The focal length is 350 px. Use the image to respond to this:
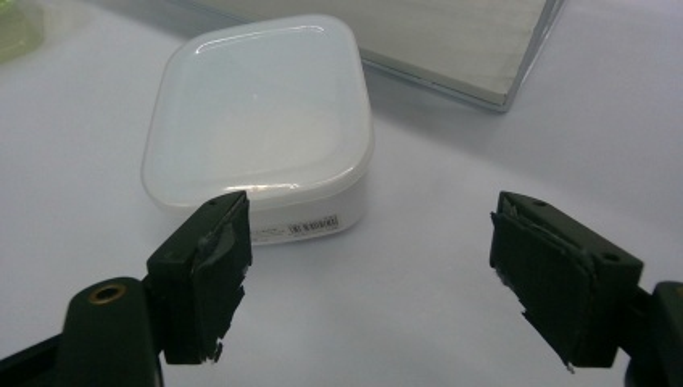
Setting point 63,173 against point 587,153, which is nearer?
point 587,153

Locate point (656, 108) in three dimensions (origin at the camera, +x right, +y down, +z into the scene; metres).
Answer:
(0.206, -0.055, 0.227)

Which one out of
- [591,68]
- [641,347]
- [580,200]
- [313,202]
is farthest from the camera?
[591,68]

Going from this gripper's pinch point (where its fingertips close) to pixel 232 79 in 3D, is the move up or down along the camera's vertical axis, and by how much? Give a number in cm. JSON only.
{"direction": "up", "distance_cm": 6.8}

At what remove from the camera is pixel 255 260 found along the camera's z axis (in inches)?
8.18

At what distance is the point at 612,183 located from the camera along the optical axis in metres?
0.206

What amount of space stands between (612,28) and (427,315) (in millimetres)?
264

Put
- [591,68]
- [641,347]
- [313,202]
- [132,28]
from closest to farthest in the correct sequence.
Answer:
1. [641,347]
2. [313,202]
3. [591,68]
4. [132,28]

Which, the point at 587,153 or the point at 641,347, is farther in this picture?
the point at 587,153

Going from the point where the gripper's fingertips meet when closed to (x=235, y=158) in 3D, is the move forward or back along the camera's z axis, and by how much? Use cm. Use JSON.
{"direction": "forward", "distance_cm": 5.1}

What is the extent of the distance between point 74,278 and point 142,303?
0.205 m

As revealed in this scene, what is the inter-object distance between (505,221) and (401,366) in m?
0.114

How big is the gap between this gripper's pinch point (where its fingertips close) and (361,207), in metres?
0.081

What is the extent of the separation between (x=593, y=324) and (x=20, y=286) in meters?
0.292

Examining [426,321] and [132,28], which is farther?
[132,28]

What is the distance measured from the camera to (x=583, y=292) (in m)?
0.066

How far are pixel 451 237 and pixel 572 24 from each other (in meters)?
0.210

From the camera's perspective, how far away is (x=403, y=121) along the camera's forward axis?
247mm

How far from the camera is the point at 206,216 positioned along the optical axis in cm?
8.4

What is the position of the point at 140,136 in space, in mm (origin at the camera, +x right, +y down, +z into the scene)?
(-155, -44, 270)

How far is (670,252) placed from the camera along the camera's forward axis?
184mm

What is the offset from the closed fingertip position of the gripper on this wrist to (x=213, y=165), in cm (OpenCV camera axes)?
(-6.8, -1.9, 5.0)

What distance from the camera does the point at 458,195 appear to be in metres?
0.214

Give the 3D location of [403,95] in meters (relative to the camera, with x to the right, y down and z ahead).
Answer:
(0.046, -0.072, 0.258)

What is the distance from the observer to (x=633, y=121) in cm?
22.4

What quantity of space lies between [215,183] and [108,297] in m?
0.096

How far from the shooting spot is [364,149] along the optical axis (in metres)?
0.159
